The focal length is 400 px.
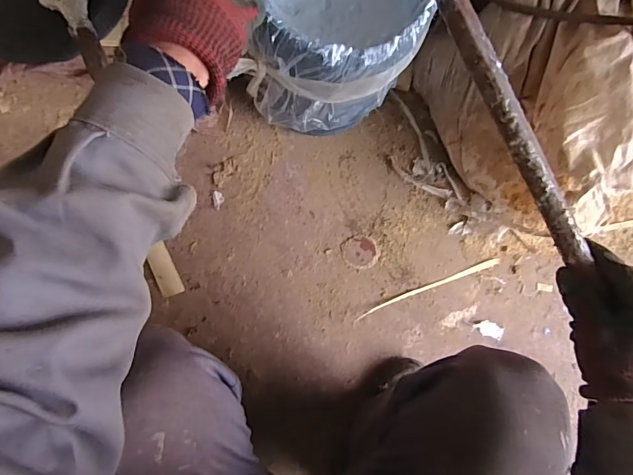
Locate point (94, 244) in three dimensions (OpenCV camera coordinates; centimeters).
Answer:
(-14.0, 0.4, 25.4)

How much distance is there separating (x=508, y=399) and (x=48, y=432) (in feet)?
1.119

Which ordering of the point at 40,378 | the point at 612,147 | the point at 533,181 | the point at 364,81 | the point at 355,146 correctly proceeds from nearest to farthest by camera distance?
the point at 40,378 < the point at 533,181 < the point at 364,81 < the point at 612,147 < the point at 355,146

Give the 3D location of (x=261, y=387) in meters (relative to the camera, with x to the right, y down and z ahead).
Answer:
(-0.100, 0.275, 0.739)

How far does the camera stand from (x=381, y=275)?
75.7 cm

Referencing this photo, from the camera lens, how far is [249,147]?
72.9 centimetres

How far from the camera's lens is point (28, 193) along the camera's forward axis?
23.9 cm

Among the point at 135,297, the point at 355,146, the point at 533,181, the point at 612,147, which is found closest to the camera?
the point at 135,297

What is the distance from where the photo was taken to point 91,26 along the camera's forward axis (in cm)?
41.0

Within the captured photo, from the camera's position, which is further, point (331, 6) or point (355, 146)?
point (355, 146)

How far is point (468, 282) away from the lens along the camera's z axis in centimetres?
76.9

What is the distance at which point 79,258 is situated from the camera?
0.251m

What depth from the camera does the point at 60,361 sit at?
0.762 ft

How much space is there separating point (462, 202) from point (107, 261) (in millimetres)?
633

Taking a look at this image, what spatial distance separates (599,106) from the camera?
527 mm

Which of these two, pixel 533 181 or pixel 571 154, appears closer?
pixel 533 181

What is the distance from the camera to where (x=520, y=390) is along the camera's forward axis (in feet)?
1.146

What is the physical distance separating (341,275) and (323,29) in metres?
0.408

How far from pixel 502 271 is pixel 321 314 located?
1.170 feet

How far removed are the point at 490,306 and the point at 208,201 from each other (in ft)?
1.853

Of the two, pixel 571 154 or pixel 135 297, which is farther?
pixel 571 154

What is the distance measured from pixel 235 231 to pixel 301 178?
15.4 cm

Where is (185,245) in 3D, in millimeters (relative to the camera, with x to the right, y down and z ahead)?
(-235, 15, 726)
